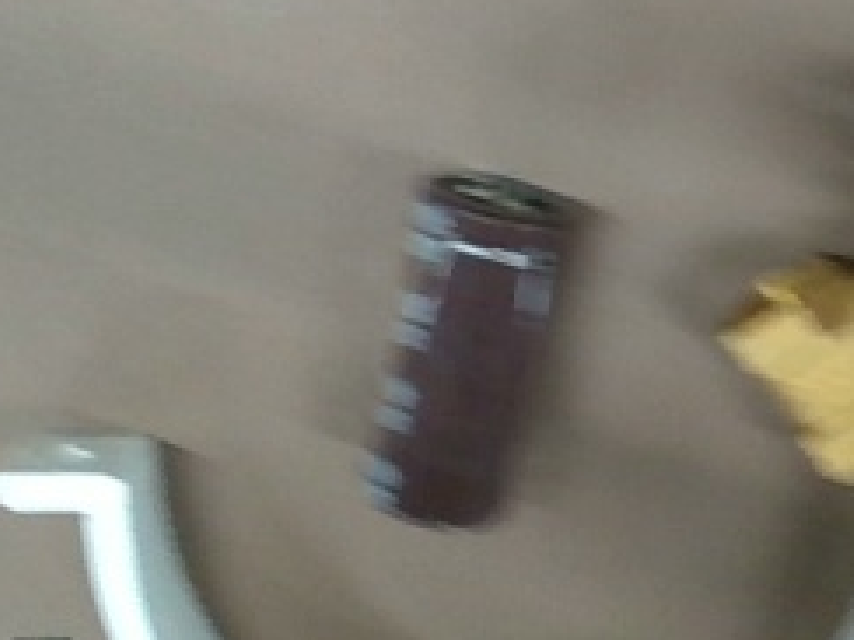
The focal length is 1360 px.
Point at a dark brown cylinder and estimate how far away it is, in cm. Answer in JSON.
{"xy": [474, 344], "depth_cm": 24.9}
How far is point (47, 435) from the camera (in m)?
0.285
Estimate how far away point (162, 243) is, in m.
0.274
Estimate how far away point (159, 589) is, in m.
0.274
